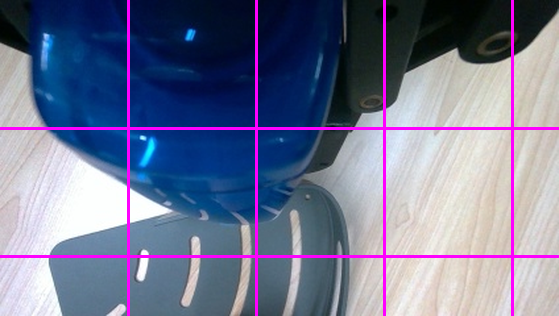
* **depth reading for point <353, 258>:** 23.4 cm
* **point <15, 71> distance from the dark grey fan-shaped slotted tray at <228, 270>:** 22.8 cm
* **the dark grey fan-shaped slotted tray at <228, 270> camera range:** 22.7 cm
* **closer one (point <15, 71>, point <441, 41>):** point <441, 41>
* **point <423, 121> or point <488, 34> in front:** point <488, 34>
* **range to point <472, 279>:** 24.0 cm
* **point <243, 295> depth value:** 22.7 cm
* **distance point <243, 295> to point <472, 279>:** 19.2 cm
